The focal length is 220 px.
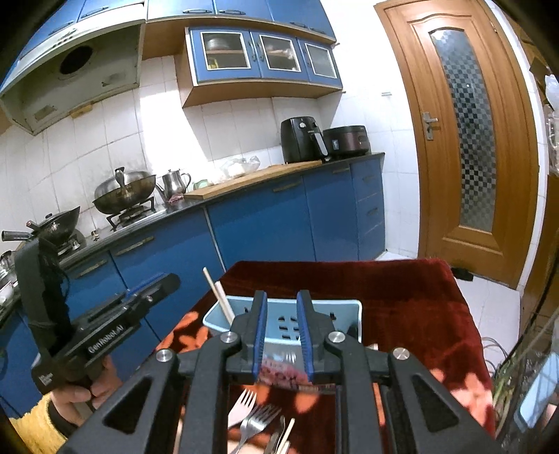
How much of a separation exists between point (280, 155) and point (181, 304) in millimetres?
1165

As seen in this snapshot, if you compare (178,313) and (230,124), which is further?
(230,124)

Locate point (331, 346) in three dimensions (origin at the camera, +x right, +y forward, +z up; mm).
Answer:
(20, 74, -40)

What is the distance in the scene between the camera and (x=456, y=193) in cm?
96.9

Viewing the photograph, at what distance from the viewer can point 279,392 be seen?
0.243 meters

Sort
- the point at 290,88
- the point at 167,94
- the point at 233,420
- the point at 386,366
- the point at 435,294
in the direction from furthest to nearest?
the point at 290,88 > the point at 167,94 > the point at 435,294 > the point at 233,420 > the point at 386,366

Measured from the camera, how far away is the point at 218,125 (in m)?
1.132

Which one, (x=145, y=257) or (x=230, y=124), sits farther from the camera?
(x=230, y=124)

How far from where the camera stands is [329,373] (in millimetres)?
65

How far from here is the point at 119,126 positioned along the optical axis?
793 millimetres

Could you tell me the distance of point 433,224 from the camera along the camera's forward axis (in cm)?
118.9

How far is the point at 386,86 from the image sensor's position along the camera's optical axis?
1007 millimetres

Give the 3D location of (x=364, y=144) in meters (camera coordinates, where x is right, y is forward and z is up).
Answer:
(0.567, 1.255, 0.660)

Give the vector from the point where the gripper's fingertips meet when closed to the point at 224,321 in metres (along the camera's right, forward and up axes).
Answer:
(-0.082, 0.161, -0.078)

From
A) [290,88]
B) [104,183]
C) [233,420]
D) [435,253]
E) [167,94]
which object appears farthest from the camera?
[435,253]

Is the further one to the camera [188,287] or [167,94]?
[167,94]

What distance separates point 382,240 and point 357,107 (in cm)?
103.7

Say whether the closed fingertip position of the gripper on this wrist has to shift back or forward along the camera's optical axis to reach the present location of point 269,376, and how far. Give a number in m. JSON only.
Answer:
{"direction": "forward", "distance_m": 0.115}

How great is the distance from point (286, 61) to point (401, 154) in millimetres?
957

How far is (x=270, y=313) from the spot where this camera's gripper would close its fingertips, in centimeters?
16.0

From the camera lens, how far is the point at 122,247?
572mm

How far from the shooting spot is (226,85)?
85.5cm

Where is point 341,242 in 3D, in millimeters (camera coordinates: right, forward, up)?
(362, 1225, 2)

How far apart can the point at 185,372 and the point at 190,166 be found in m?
1.241

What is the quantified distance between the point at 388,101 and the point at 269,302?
1482 millimetres

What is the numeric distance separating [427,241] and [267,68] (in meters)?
1.519

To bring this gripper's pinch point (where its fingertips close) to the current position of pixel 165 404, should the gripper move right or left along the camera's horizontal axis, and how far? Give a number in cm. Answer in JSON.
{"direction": "left", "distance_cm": 3.7}
